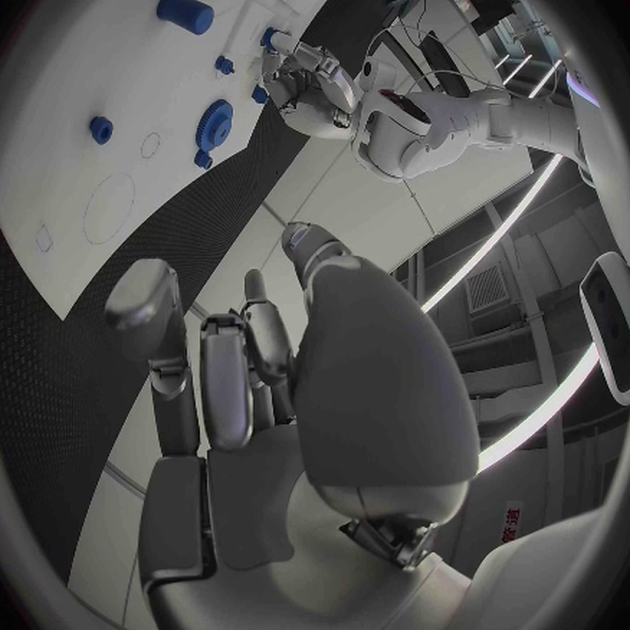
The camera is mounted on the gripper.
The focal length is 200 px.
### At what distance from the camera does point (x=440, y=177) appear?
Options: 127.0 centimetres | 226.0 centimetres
127.0 centimetres

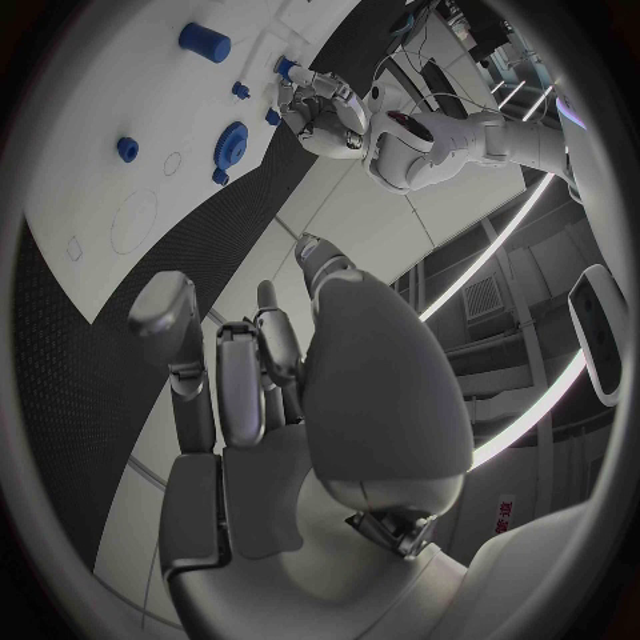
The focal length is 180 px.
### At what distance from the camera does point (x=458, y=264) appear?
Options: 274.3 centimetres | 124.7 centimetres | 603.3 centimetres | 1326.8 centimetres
274.3 centimetres

